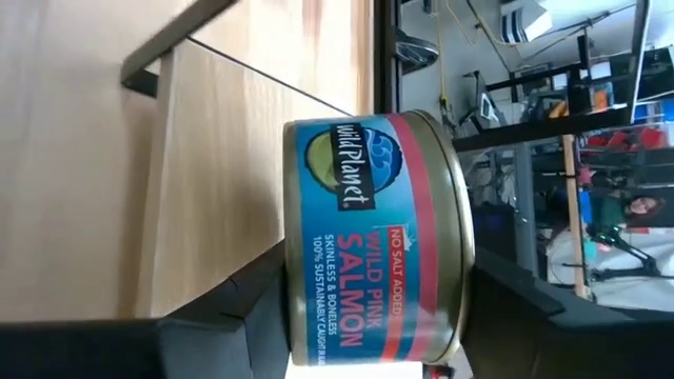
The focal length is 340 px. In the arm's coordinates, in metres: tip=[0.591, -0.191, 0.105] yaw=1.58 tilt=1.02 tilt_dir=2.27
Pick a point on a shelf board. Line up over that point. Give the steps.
Shelf board: at (263, 137)
Where the gripper would land: (254, 251)
Offset right in the image ≈ -0.001 m
Offset up in the image ≈ 0.052 m
Image right, in the arm's axes = (cos(yaw), sin(yaw)) = (cos(1.58), sin(1.58)) = (-0.009, 1.000)
Image up, in the arm's axes = (-sin(yaw), cos(yaw)) = (-1.000, -0.009)
Move = offset right * image right + offset up * image up = -0.001 * (-0.009, 1.000) + 0.052 * (-1.000, -0.009) = (-0.052, -0.001) m
New position = tip + move = (0.591, -0.191) + (-0.052, -0.001) = (0.539, -0.192) m
Distance to move = sqrt((-0.052)^2 + (-0.001)^2) = 0.052 m
Lined up to begin with (within 0.02 m)? 0.052 >= 0.02, so no
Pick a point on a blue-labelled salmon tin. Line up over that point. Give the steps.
Blue-labelled salmon tin: at (375, 237)
Where the gripper would land: (254, 251)
Offset right in the image ≈ -0.026 m, after correcting for the viewing angle (in raw pixels, the point is right of the landing spot)
Offset up in the image ≈ 0.001 m
Image right, in the arm's axes = (cos(yaw), sin(yaw)) = (cos(1.58), sin(1.58)) = (-0.009, 1.000)
Image up, in the arm's axes = (-sin(yaw), cos(yaw)) = (-1.000, -0.009)
Move = offset right * image right + offset up * image up = -0.026 * (-0.009, 1.000) + 0.001 * (-1.000, -0.009) = (-0.001, -0.026) m
New position = tip + move = (0.591, -0.191) + (-0.001, -0.026) = (0.590, -0.217) m
Distance to move = sqrt((-0.001)^2 + (-0.026)^2) = 0.026 m
Lined up to begin with (within 0.02 m)? 0.026 >= 0.02, so no
